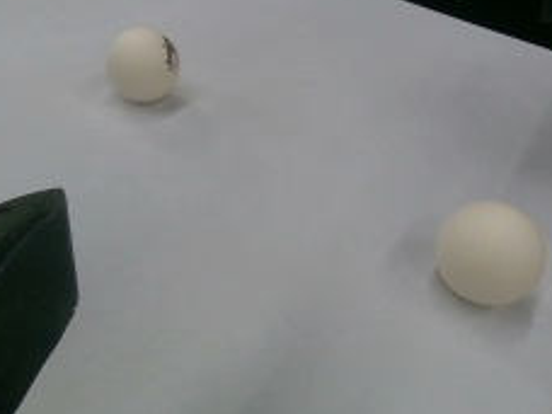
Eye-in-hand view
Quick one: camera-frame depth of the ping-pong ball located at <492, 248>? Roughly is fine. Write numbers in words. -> Nineteen centimetres.
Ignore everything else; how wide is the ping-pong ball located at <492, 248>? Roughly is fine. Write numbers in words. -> Four centimetres.
